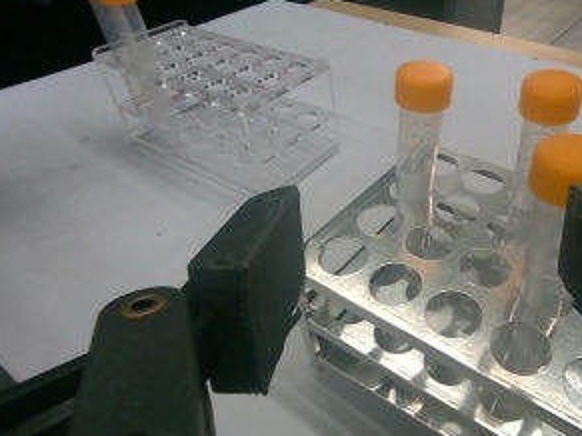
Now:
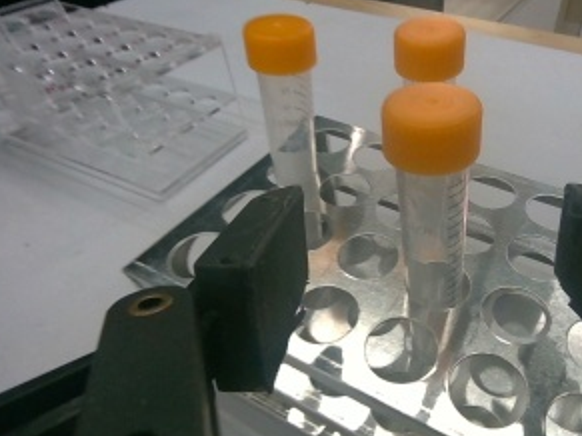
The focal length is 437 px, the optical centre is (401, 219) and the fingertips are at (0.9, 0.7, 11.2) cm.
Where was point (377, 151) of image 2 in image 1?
[483, 176]
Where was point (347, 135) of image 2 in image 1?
[453, 159]
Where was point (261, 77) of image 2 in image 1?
[402, 111]
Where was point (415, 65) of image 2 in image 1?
[540, 110]
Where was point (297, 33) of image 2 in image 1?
[441, 78]
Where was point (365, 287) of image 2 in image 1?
[485, 293]
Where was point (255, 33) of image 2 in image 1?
[406, 76]
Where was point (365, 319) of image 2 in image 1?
[486, 321]
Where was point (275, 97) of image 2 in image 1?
[405, 126]
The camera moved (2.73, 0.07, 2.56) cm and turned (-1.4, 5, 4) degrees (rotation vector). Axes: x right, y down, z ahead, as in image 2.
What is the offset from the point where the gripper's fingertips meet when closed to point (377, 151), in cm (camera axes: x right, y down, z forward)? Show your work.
In image 1: (483, 176)
Lens distortion: small
With the camera's turn undone = (483, 176) rotated by (1.4, -5, -4) degrees = (441, 162)
Shift in x = 441 - 377 = 64 px
Pixels from centre = 441 - 401 = 40 px
Depth = (focal length × move right - pixels from centre × move ahead) / shift = (437 × 2.73 - 40 × 2.56) / 64 = (1193.01 - 102.4) / 64 = 1090.61 / 64 = 17.0 cm
Right of the camera = (x - centre x) × depth / focal length = (377 - 401) × 17.0 / 437 = -0.9 cm
Down from the camera = (y - centre y) × depth / focal length = (151 - 219) × 17.0 / 437 = -2.6 cm
Offset = (right, down, depth) - fingertips = (-0.9, -2.6, 17.0) - (0.9, 0.7, 11.2) = (-1.8, -3.3, 5.8) cm
Between the fingers? no
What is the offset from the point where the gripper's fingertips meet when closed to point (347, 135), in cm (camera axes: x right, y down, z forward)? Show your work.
In image 1: (453, 159)
Lens distortion: small
With the camera's turn undone = (453, 159) rotated by (1.4, -5, -4) degrees = (410, 146)
Shift in x = 410 - 347 = 63 px
Pixels from centre = 410 - 401 = 9 px
Depth = (focal length × move right - pixels from centre × move ahead) / shift = (437 × 2.73 - 9 × 2.56) / 63 = (1193.01 - 23.04) / 63 = 1169.97 / 63 = 18.6 cm
Right of the camera = (x - centre x) × depth / focal length = (347 - 401) × 18.6 / 437 = -2.3 cm
Down from the camera = (y - centre y) × depth / focal length = (135 - 219) × 18.6 / 437 = -3.6 cm
Offset = (right, down, depth) - fingertips = (-2.3, -3.6, 18.6) - (0.9, 0.7, 11.2) = (-3.2, -4.3, 7.4) cm
Between the fingers? no
